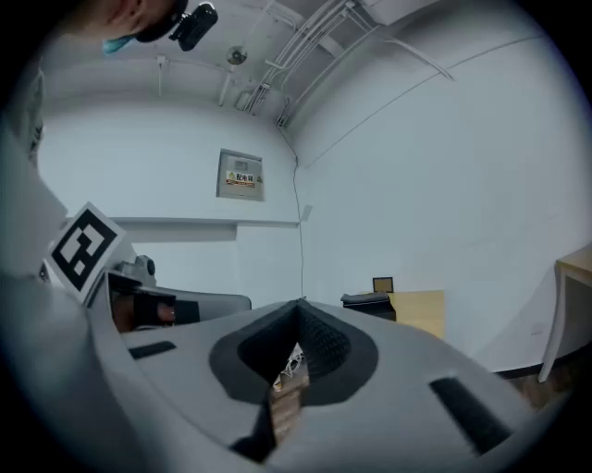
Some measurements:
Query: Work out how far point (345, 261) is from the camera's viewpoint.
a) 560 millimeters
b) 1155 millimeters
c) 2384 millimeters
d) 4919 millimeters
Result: b) 1155 millimeters
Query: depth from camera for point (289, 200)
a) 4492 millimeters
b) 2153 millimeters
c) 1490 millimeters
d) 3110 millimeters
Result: c) 1490 millimeters
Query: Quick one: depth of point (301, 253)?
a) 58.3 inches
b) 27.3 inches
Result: a) 58.3 inches
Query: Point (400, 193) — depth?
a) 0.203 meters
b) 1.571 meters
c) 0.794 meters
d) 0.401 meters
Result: c) 0.794 meters
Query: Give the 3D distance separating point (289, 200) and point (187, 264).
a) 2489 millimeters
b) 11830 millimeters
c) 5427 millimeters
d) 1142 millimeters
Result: d) 1142 millimeters
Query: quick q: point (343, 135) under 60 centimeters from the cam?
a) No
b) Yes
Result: a) No
